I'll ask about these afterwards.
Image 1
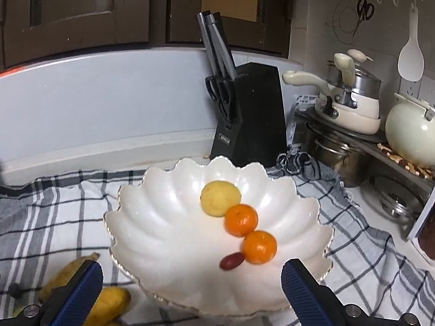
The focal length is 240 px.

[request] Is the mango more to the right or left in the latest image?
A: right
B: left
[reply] B
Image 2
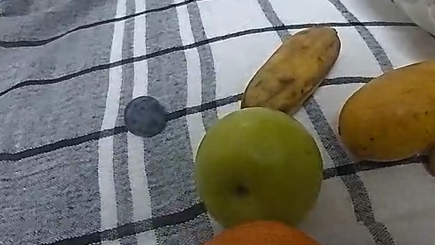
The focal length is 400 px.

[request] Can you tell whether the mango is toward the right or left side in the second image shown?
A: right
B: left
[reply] A
